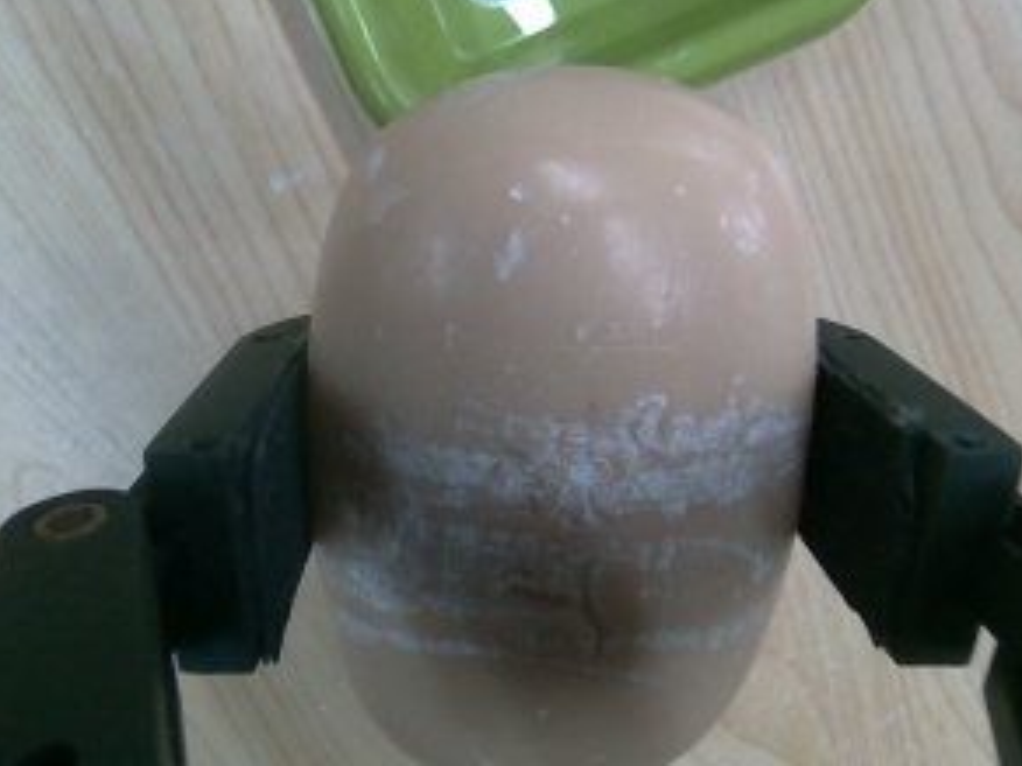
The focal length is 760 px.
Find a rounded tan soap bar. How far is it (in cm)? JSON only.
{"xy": [561, 372], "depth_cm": 6.6}
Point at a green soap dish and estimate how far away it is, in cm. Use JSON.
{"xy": [460, 5], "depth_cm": 13.8}
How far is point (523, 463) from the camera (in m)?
0.068
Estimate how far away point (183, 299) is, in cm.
14.8
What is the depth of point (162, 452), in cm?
6.3
